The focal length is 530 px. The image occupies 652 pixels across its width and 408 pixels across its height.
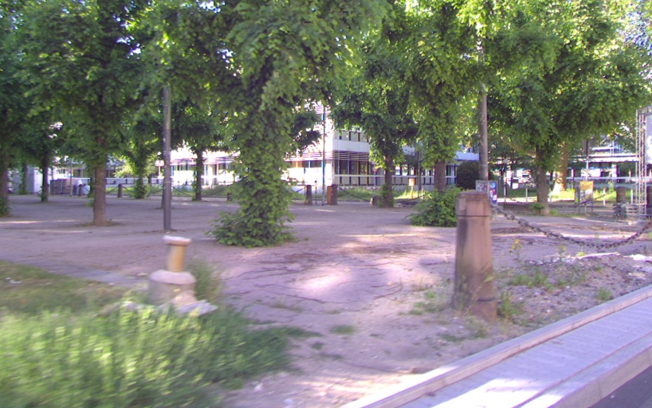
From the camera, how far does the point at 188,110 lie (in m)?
22.7

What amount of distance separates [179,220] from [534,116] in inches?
482

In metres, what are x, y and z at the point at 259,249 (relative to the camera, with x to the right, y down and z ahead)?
(-1.22, 0.80, 9.80)

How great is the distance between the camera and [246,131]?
10.7 meters

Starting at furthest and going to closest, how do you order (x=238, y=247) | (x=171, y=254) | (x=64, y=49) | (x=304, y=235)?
(x=64, y=49)
(x=304, y=235)
(x=238, y=247)
(x=171, y=254)

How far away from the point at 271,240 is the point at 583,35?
13.7 meters

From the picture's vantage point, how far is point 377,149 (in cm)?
2511

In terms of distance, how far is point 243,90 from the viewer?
10.7 meters

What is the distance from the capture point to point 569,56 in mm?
18601

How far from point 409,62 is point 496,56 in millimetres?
2660

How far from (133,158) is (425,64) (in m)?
28.4

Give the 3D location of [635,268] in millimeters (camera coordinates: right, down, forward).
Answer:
(4261, 842, 7695)

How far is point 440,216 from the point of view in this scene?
1490 centimetres

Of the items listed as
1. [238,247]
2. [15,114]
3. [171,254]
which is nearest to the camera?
[171,254]

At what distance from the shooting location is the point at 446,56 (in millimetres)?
14003

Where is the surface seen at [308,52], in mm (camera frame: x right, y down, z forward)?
(-316, -2537, 9130)

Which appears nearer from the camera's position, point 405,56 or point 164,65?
point 164,65

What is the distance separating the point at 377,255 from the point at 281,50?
3495 mm

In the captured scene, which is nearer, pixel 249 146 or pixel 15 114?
pixel 249 146

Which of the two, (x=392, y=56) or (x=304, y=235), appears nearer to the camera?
(x=304, y=235)

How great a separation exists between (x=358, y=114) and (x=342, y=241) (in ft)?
46.3

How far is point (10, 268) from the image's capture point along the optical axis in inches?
289

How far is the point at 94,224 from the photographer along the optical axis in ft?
48.7
